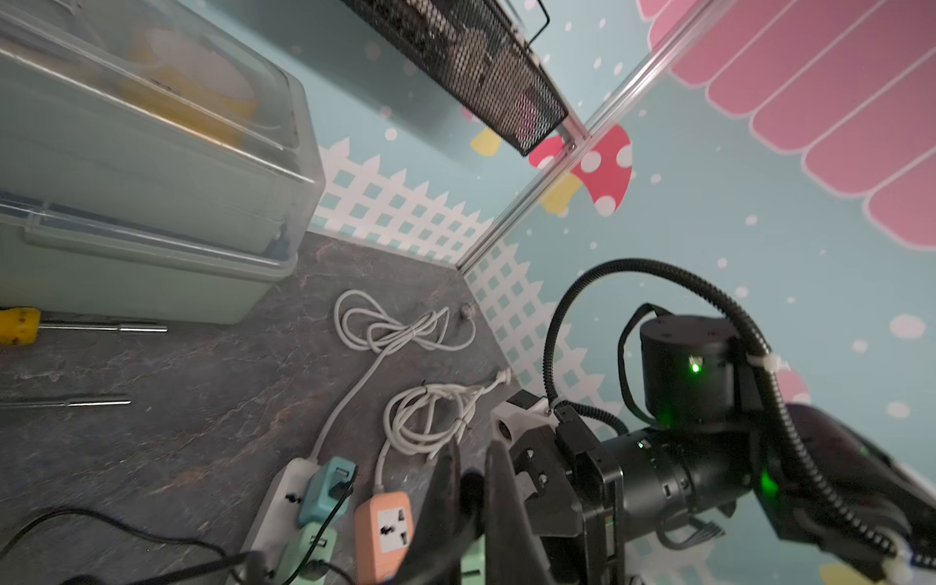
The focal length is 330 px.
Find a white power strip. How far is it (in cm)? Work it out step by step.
Location: (274, 529)
Opposite edges: (261, 503), (297, 520)
Apparent size = √((297 − 261)² + (520 − 503)²) = 40 px
True size ≈ 3.3 cm
Depth = focal length × true size ÷ apparent size = 330 × 3.3 ÷ 40 = 27.2 cm
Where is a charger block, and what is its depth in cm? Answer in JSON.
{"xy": [385, 515], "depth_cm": 33.1}
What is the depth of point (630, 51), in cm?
66.5
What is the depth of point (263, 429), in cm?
33.2
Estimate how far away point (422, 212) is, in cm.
73.3
